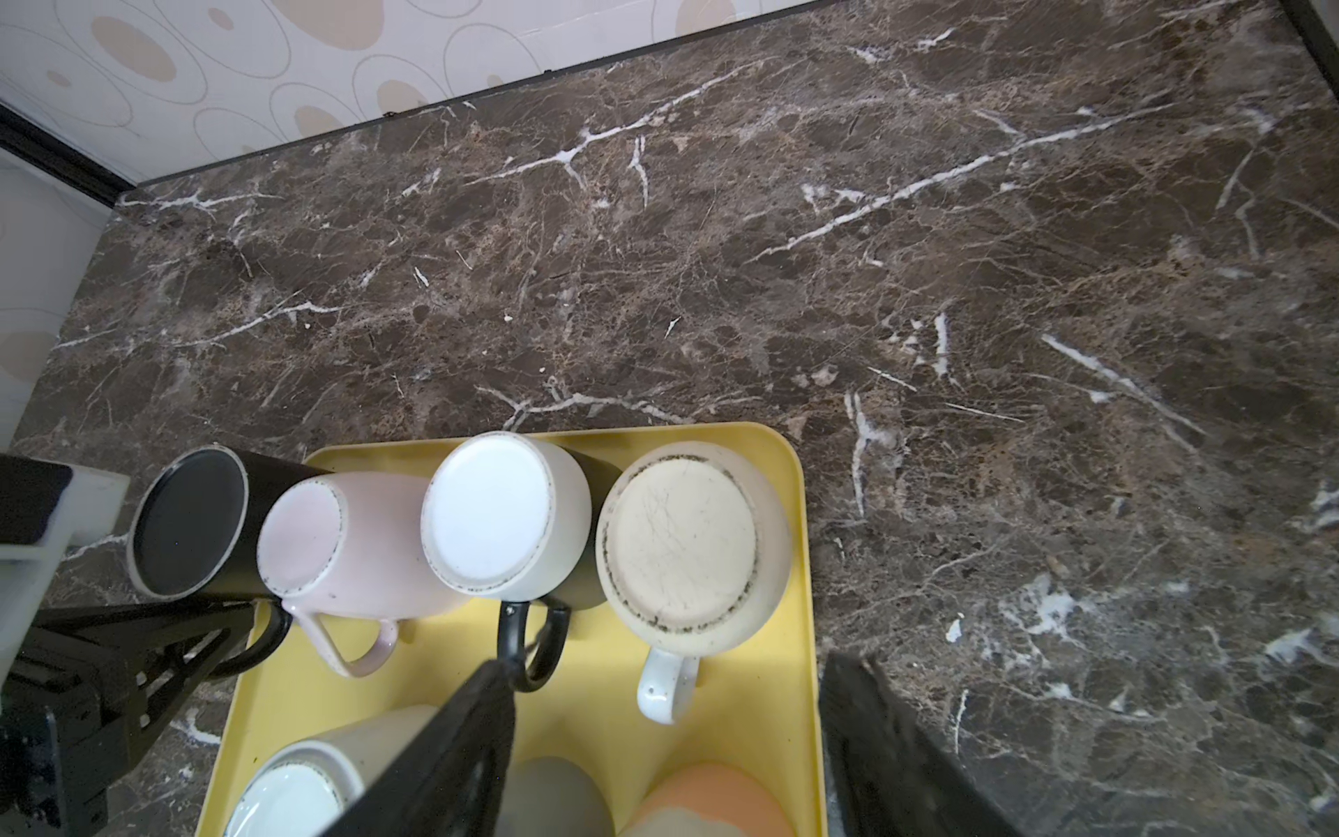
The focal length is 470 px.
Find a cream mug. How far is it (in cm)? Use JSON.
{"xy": [694, 527], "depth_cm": 19.2}
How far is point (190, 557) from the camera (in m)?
0.250
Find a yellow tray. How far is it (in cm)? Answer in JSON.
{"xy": [750, 725], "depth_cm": 24.8}
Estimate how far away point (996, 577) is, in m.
0.244
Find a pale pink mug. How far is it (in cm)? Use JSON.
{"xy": [341, 562], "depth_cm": 22.2}
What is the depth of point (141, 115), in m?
0.530
